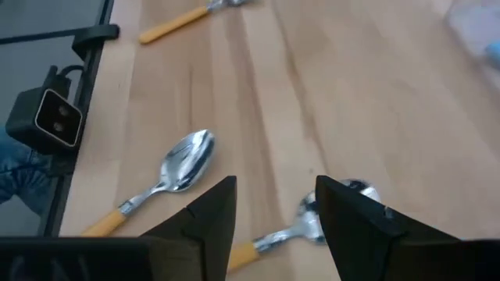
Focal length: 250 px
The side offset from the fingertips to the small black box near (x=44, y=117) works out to 185 mm left.
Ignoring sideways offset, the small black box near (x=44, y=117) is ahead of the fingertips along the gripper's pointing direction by 105 mm.
